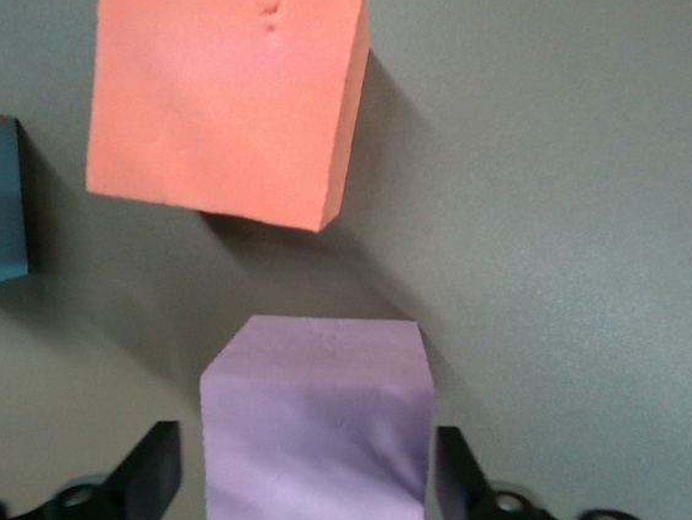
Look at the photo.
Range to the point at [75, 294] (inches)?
7.5 inches from the camera.

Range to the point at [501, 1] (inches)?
6.3 inches from the camera.

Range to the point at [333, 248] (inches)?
7.0 inches from the camera.

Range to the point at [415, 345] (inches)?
6.1 inches from the camera.

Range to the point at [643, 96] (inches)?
6.3 inches from the camera.

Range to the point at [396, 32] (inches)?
6.5 inches from the camera.

